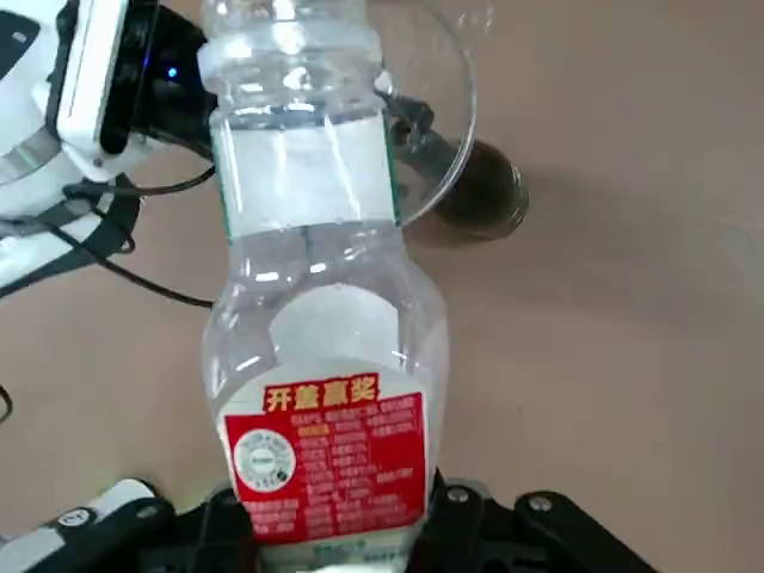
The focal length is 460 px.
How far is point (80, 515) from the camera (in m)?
0.69
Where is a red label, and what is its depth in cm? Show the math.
Pixel: (330, 464)
Endpoints: (234, 471), (424, 444)
Size in the image = √((424 - 234)² + (471 - 444)²) = 192 px
Real size ≈ 3.9 cm
Depth = focal length × real size / size in the image = 460 × 3.9 / 192 = 9.3 cm
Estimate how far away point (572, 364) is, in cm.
52.5
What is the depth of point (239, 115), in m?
0.10
